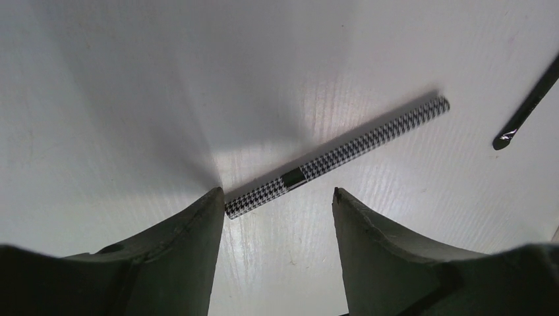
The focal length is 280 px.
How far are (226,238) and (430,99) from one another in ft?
0.46

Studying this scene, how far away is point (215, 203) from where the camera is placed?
124mm

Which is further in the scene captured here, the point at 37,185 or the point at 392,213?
the point at 392,213

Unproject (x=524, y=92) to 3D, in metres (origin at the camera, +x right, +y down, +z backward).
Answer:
(0.143, -0.039, -0.164)

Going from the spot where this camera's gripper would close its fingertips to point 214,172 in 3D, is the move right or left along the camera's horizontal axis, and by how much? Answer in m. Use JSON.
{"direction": "left", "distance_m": 0.032}

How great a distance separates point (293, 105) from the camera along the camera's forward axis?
0.433 ft

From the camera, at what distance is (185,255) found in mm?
88

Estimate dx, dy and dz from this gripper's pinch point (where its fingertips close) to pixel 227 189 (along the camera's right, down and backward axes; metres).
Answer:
(-0.027, -0.001, -0.002)

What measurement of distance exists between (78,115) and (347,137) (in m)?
0.12

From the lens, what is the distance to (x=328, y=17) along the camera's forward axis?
11.2cm

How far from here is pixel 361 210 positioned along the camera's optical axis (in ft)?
0.35

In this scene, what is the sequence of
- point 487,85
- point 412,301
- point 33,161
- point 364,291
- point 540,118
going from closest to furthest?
point 412,301 → point 364,291 → point 33,161 → point 487,85 → point 540,118

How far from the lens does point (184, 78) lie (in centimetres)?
11.2

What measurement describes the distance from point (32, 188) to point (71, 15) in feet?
0.26

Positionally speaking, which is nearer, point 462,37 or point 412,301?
point 412,301

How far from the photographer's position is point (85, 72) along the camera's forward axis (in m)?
0.10

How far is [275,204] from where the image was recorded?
16.7cm

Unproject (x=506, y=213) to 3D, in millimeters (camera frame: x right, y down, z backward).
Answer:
(197, 48, -245)

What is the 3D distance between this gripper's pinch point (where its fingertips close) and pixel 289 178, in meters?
0.01

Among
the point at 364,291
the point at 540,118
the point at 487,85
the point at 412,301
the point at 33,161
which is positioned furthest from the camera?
the point at 540,118

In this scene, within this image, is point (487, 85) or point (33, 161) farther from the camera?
point (487, 85)

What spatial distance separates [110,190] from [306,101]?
10.2 cm

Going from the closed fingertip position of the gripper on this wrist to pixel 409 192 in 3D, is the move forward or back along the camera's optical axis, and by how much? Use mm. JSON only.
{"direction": "forward", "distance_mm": 43}

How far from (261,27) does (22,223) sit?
142mm

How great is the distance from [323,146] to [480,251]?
238 mm

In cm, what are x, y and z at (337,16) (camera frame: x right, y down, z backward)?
(2.3, -5.7, -11.3)

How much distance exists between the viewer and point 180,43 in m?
0.10
